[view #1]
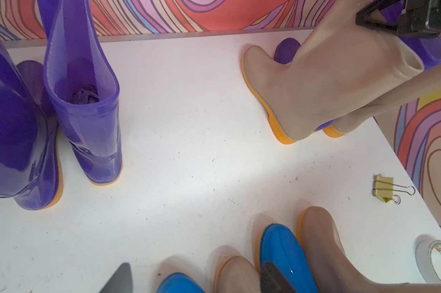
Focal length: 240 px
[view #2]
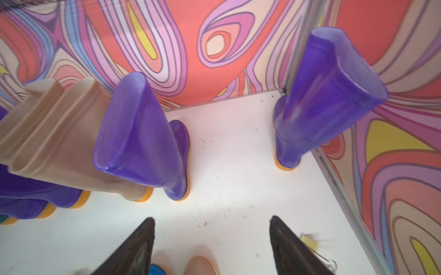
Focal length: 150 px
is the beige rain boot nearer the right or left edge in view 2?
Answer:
left
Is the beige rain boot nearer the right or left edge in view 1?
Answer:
right
